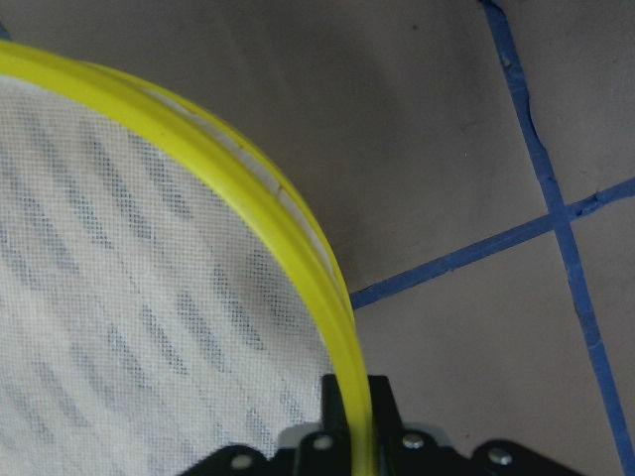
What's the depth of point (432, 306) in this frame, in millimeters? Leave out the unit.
266
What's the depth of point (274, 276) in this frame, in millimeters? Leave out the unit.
155
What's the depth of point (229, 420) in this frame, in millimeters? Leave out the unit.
175
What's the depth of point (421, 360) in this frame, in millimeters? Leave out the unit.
271
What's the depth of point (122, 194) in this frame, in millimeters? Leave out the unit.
152
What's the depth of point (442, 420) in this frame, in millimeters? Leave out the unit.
278
